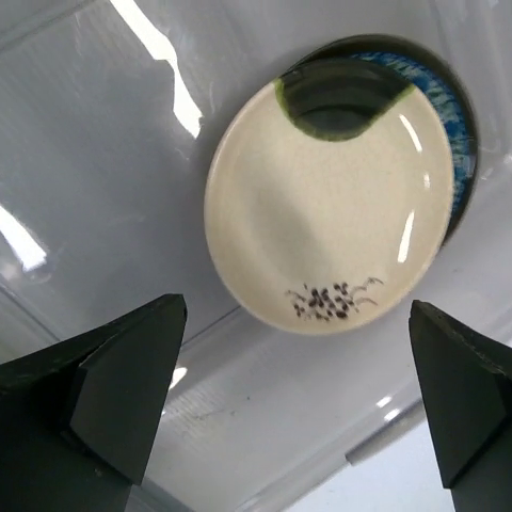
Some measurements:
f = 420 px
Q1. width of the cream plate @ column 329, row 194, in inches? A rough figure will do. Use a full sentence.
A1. The width of the cream plate @ column 329, row 194 is 6 in.

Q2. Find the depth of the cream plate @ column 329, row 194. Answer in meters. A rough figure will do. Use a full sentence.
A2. Measured from the camera, the cream plate @ column 329, row 194 is 0.24 m away.

